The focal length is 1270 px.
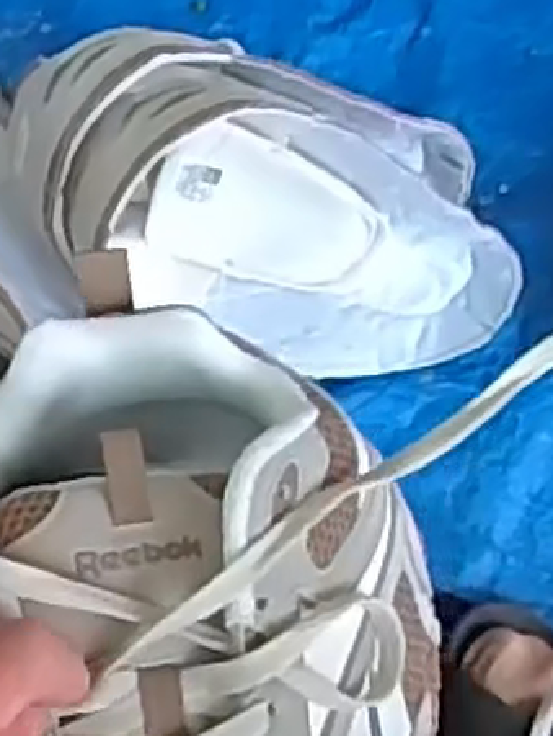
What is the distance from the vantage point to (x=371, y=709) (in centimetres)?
35.5

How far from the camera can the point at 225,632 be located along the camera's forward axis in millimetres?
324

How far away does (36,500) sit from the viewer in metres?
0.346

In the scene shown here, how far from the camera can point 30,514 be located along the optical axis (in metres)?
0.344

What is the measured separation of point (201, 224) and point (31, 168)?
10.5 centimetres

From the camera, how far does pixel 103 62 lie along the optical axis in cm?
61.8

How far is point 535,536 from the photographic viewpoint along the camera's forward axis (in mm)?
726

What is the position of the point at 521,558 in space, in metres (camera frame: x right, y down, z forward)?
(0.136, 0.106, 0.723)

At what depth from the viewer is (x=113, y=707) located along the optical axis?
32.4cm

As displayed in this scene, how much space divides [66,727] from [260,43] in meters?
0.535

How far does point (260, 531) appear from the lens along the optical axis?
12.78 inches

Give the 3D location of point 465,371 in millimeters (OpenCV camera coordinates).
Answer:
(108, 1, 735)

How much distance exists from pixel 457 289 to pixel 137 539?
42.8cm

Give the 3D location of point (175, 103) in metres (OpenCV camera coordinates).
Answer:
(-0.051, -0.134, 0.633)

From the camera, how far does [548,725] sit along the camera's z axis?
2.152 ft

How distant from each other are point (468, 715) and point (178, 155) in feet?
1.086

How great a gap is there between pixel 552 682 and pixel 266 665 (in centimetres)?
38.7

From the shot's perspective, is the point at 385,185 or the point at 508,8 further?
the point at 508,8

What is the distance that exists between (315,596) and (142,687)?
5.1 cm
